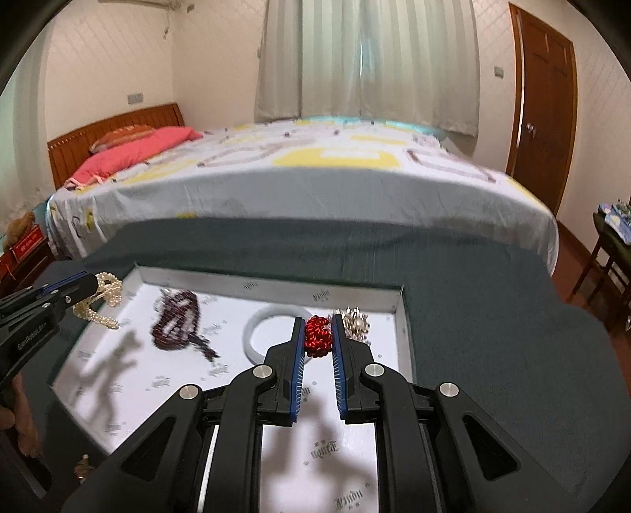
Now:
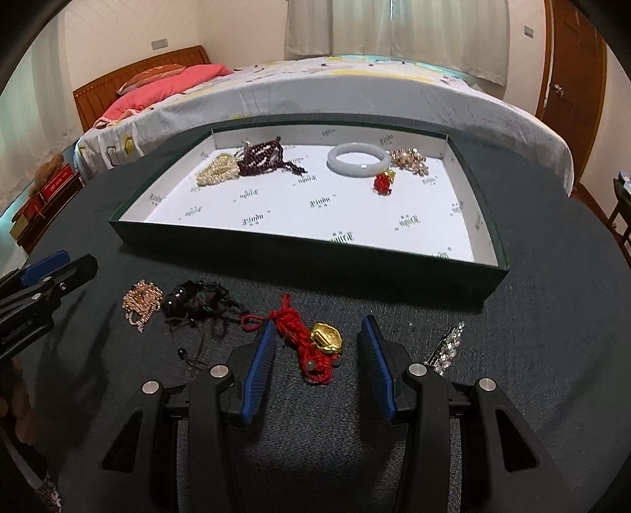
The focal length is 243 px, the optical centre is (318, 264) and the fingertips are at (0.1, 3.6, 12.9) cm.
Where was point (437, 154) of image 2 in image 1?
[388, 307]
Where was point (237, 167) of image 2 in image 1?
[152, 334]
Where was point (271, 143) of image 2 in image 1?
[189, 298]
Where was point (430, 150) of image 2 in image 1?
[379, 303]
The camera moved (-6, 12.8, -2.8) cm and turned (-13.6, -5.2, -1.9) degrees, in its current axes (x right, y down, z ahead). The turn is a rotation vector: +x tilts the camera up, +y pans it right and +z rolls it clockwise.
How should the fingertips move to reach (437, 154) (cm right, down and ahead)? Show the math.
Same point in image 1: (388, 307)
Lens distortion: too large to triangulate
Depth ≈ 25.3 cm
Right of the camera ≈ 14.8 cm
Down from the camera ≈ -13.7 cm
From the fingertips = (right, down, depth) - fingertips = (14.8, -13.7, 25.3) - (0.1, 3.6, 12.9) = (14.7, -17.3, 12.4) cm
If I closed now, would that point be between the fingertips? no
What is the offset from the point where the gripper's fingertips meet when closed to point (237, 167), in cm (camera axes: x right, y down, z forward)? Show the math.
Same point in image 1: (152, 334)
Lens distortion: too large to triangulate
Depth ≈ 25.6 cm
Right of the camera ≈ -9.5 cm
Down from the camera ≈ -11.3 cm
From the fingertips = (right, down, depth) - fingertips = (-9.5, -11.3, 25.6) - (0.1, 3.6, 12.9) = (-9.6, -14.9, 12.7) cm
If I closed now, would that point be between the fingertips? no
